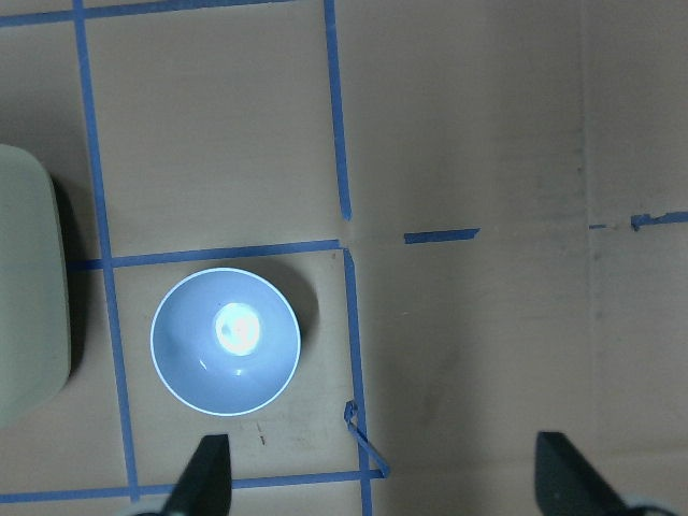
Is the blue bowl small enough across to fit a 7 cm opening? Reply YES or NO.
NO
